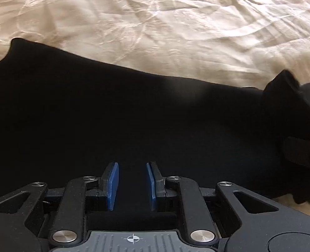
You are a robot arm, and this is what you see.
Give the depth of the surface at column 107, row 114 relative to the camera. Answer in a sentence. The scene depth at the surface at column 107, row 114 is 20.4 cm.
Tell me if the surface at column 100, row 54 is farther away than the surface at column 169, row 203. Yes
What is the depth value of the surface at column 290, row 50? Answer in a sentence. Measured from the camera, the surface at column 290, row 50 is 30.1 cm away.
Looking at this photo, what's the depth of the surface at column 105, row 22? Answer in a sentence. The camera sees the surface at column 105, row 22 at a depth of 26.2 cm.
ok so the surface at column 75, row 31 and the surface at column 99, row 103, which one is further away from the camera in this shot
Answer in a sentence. Between the surface at column 75, row 31 and the surface at column 99, row 103, the greater distance from the camera belongs to the surface at column 75, row 31.
